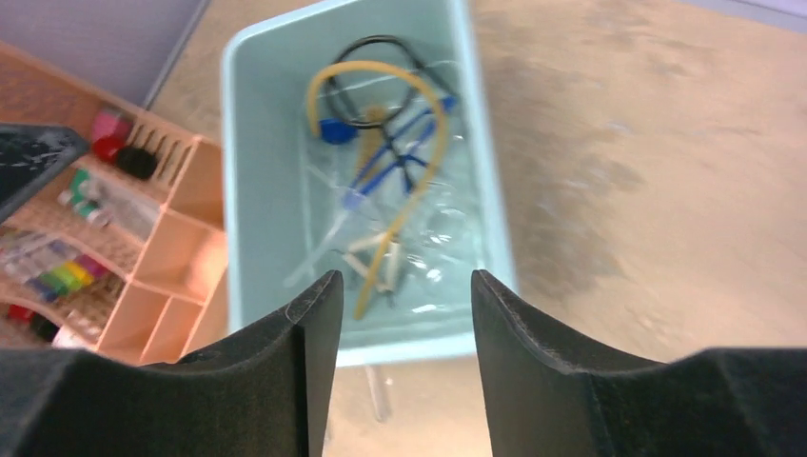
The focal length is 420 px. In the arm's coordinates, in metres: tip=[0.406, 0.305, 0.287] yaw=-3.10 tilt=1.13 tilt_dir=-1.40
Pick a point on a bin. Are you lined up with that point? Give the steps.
Bin: at (281, 49)
Going straight down, the gripper lands at: (483, 309)
Error right in the image ≈ -0.158 m
Error up in the image ≈ 0.227 m
Image right, in the arm's axes = (cos(yaw), sin(yaw)) = (cos(-3.10), sin(-3.10)) = (-0.999, -0.042)
Image up, in the arm's axes = (-sin(yaw), cos(yaw)) = (0.042, -0.999)
Move = error right * image right + error up * image up = -0.158 * (-0.999, -0.042) + 0.227 * (0.042, -0.999) = (0.167, -0.220) m
Goal = tip + move = (0.406, 0.305) + (0.167, -0.220) = (0.573, 0.085) m
Length of the move = sqrt(0.167^2 + (-0.220)^2) = 0.276 m
Lined up (within 0.02 m)? 0.276 >= 0.02, so no
